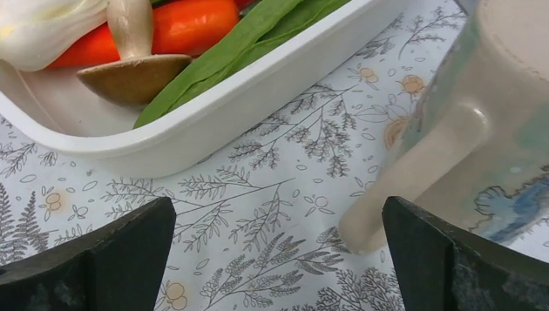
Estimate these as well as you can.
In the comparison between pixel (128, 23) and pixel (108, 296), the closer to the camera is pixel (108, 296).
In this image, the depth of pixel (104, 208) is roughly 250 mm.
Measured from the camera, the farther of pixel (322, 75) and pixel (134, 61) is pixel (322, 75).
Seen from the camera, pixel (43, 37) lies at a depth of 257 mm.
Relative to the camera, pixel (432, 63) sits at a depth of 318 mm.
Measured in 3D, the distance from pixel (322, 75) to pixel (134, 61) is 138 mm.
